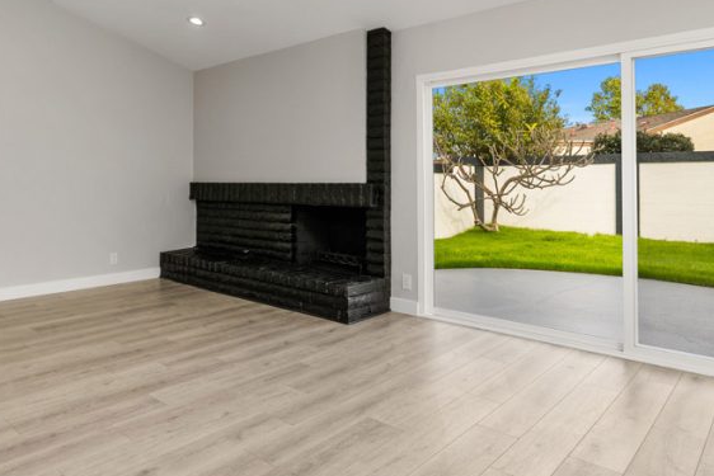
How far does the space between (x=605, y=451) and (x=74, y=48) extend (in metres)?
5.33

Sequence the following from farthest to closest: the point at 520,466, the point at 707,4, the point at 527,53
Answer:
1. the point at 527,53
2. the point at 707,4
3. the point at 520,466

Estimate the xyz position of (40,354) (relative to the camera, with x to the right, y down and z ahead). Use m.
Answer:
(-2.06, 0.75, 3.17)

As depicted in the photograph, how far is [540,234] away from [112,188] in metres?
4.24

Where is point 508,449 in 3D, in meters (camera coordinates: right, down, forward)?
(0.60, 0.86, 2.35)

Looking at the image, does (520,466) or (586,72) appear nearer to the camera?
(520,466)

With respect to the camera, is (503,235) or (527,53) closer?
(527,53)

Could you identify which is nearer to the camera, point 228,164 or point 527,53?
point 527,53

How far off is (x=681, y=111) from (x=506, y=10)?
1.32 meters

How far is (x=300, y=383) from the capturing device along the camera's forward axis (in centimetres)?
292

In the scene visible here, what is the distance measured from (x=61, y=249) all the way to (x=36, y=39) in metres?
2.08

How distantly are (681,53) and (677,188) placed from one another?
0.83 metres

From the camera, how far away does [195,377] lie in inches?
115

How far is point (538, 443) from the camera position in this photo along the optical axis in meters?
2.43

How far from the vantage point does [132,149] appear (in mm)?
5359

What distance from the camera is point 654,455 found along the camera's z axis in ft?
7.86

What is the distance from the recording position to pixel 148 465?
2.05 meters

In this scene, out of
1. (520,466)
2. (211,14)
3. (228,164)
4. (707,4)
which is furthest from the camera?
(228,164)

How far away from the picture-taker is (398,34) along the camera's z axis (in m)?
4.30

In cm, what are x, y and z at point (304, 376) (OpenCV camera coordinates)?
(-33, 77, 303)

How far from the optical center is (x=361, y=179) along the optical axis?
451 cm

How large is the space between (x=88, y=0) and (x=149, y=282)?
9.86 ft

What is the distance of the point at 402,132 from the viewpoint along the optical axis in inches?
171
